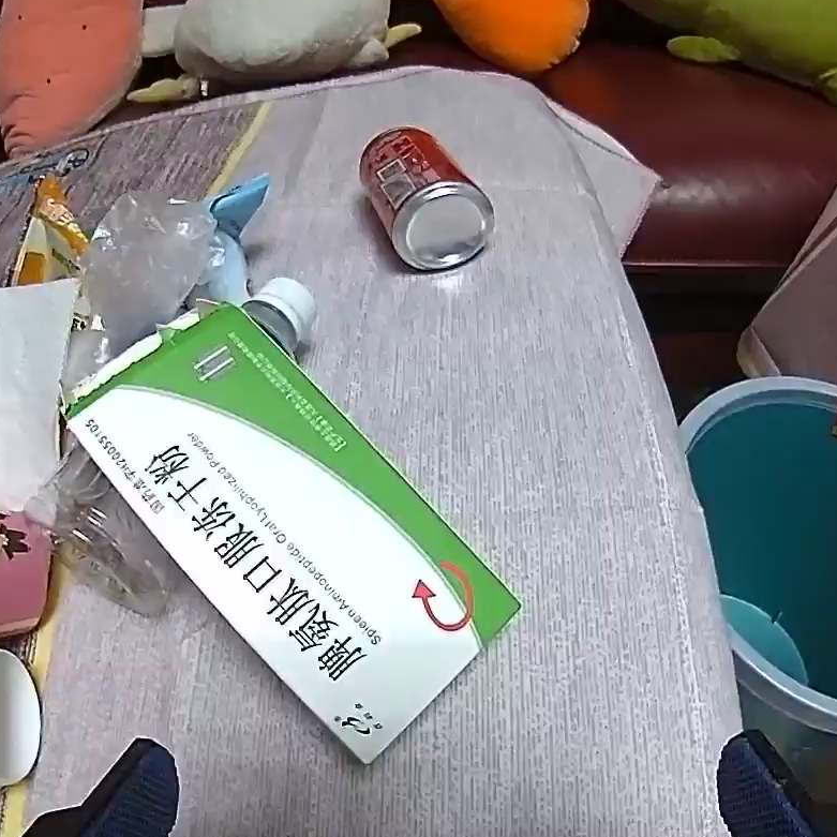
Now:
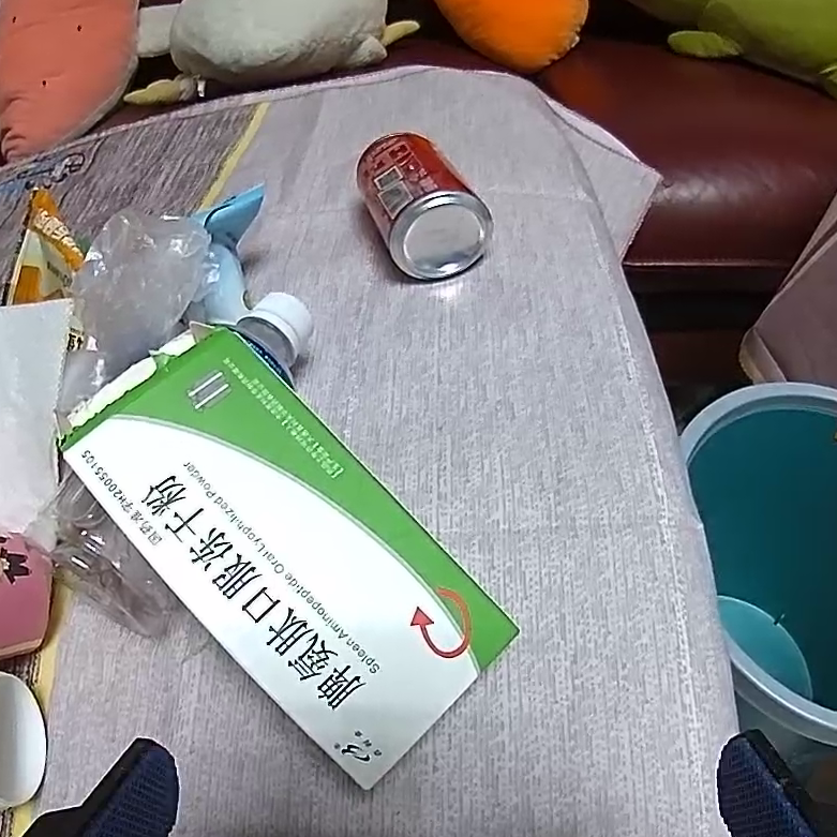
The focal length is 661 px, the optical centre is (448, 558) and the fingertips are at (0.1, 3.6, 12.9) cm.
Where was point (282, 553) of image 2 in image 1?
[284, 523]
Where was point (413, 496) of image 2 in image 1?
[414, 477]
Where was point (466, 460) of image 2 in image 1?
[468, 443]
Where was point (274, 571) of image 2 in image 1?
[276, 541]
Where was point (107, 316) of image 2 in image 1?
[115, 292]
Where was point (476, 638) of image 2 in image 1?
[478, 612]
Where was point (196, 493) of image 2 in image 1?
[199, 463]
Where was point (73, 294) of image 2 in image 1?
[80, 272]
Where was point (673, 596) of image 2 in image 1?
[674, 577]
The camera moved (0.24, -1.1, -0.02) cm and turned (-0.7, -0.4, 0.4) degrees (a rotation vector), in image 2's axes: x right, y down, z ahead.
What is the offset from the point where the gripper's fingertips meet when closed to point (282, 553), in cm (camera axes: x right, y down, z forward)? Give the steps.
In image 1: (284, 523)
Lens distortion: small
With the camera's turn undone = (284, 523) rotated by (0.7, 0.4, -0.4) degrees = (289, 516)
Disparity in y = 516 − 553 = -37 px
Pixels from centre = 516 − 558 = -42 px
Depth = (focal length × move down − pixels from centre × move ahead) / disparity = (661 × (-1.1) − (-42) × (-0.02)) / (-37) = (-727.1 − 0.84) / (-37) = -727.94 / (-37) = 19.7 cm
Right of the camera ≈ -5.1 cm
Down from the camera ≈ -0.1 cm
Offset = (right, down, depth) − fingertips = (-5.1, -0.1, 19.7) − (0.1, 3.6, 12.9) = (-5.2, -3.7, 6.8) cm
Is that point where the fingertips would close? no
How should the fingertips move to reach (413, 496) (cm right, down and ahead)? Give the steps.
In image 1: (414, 477)
Lens distortion: small
With the camera's turn undone = (414, 477) rotated by (0.7, 0.4, -0.4) degrees = (418, 469)
Disparity in y = 469 − 496 = -27 px
Pixels from centre = 469 − 558 = -89 px
Depth = (focal length × move down − pixels from centre × move ahead) / disparity = (661 × (-1.1) − (-89) × (-0.02)) / (-27) = (-727.1 − 1.78) / (-27) = -728.88 / (-27) = 27.0 cm
Right of the camera = (x − centre x) × depth / focal length = (413 − 448) × 27.0 / 661 = -1.4 cm
Down from the camera = (y − centre y) × depth / focal length = (496 − 558) × 27.0 / 661 = -2.5 cm
Offset = (right, down, depth) − fingertips = (-1.4, -2.5, 27.0) − (0.1, 3.6, 12.9) = (-1.5, -6.1, 14.1) cm
Is that point where the fingertips would close? no
